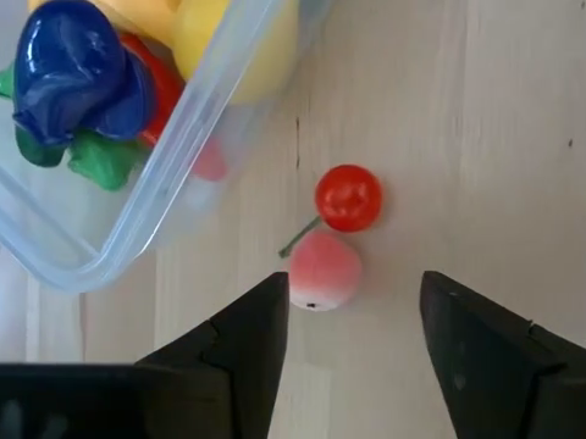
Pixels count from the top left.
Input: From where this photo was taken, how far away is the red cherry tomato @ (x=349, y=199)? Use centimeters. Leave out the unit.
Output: 14.4
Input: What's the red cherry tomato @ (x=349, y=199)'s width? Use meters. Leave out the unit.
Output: 0.025
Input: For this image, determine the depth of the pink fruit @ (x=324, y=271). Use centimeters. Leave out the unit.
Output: 14.2
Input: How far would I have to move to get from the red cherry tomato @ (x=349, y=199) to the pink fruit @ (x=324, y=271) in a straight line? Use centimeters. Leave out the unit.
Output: 2.8
